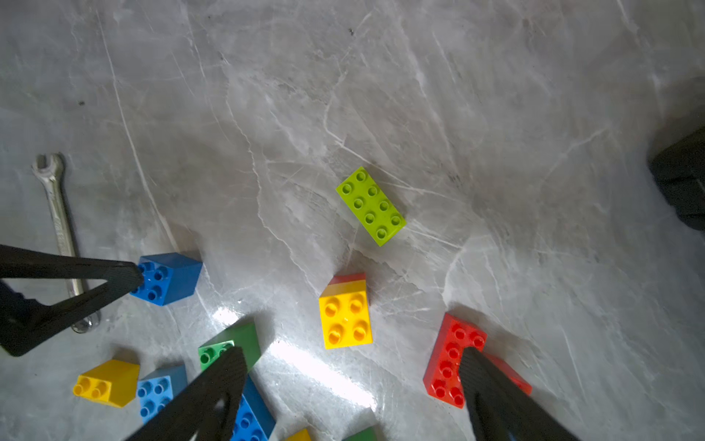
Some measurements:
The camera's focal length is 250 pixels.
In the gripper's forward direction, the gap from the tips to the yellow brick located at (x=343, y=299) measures 60 millimeters.
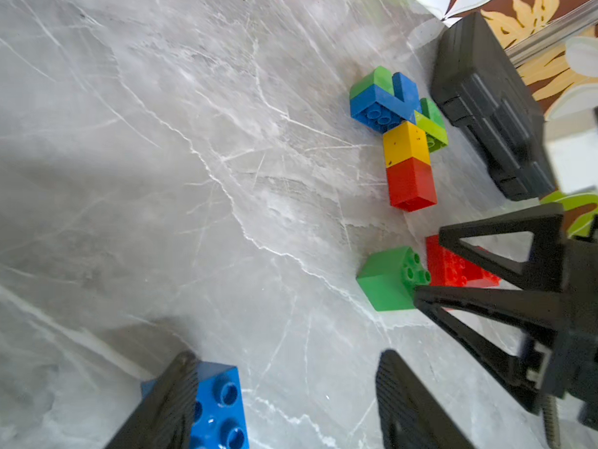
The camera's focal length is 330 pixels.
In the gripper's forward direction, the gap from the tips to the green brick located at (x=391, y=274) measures 126 millimeters.
